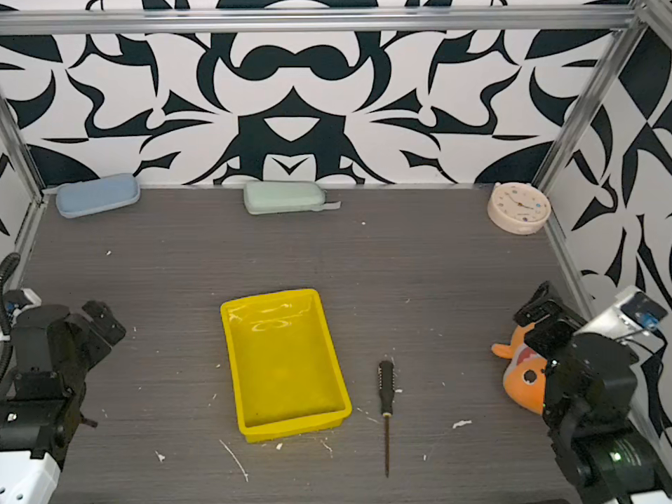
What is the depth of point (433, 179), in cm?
127.1
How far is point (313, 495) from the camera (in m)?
0.814
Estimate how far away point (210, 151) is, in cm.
120.8
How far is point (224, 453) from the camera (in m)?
0.859
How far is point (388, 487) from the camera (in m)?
0.826
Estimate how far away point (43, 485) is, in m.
0.514
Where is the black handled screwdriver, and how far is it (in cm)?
(385, 374), 92.3 cm
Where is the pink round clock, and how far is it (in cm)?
(518, 207), 116.5 cm
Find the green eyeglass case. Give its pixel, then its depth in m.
(259, 198), 1.171 m
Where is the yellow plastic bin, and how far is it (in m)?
(286, 378), 0.930 m
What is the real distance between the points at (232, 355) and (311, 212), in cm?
42.2
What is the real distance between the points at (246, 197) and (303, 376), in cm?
43.2
